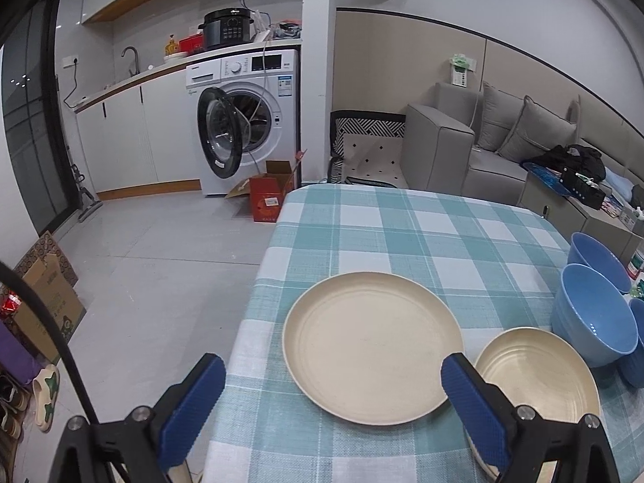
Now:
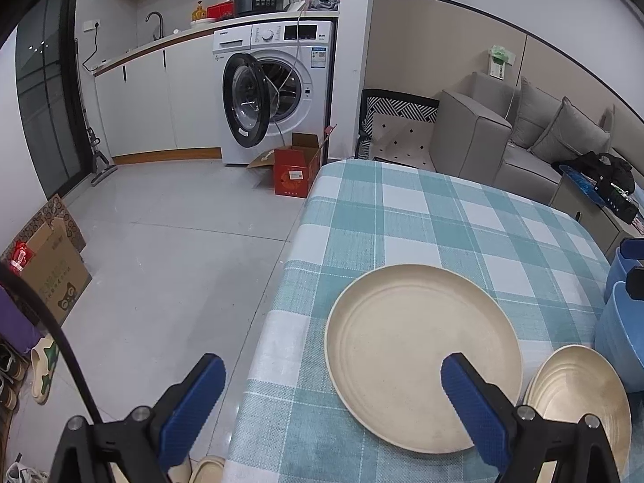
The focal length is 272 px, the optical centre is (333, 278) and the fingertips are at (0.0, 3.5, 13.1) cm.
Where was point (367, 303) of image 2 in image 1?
[321, 307]
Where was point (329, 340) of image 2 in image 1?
[287, 339]
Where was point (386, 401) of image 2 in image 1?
[339, 385]
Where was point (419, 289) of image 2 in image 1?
[367, 292]
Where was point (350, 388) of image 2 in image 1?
[307, 377]
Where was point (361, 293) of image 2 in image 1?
[315, 300]
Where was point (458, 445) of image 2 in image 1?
[407, 416]
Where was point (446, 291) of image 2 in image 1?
[392, 292]
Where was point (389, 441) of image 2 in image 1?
[344, 418]
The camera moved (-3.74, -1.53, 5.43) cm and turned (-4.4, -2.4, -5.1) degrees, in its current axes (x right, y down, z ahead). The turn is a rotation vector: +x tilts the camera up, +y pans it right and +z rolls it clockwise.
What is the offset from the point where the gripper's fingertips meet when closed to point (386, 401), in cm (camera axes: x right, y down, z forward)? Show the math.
In image 1: (339, 385)
Lens distortion: too large to triangulate
Depth by eye: about 21.1 cm
Right of the camera: about 4.5 cm
Down from the camera: about 10.4 cm
Offset = (right, down, depth) - fingertips = (4.5, 10.4, 21.1) - (0.0, 3.5, 13.1) = (4.5, 6.9, 8.0) cm
Is that point where the fingertips would close? no
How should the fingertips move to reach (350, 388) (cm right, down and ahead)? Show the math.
In image 1: (307, 377)
Lens distortion: too large to triangulate
Depth by eye: about 21.2 cm
Right of the camera: about 1.4 cm
Down from the camera: about 9.1 cm
Offset = (right, down, depth) - fingertips = (1.4, 9.1, 21.2) - (0.0, 3.5, 13.1) = (1.4, 5.6, 8.1) cm
Is that point where the fingertips would close? no
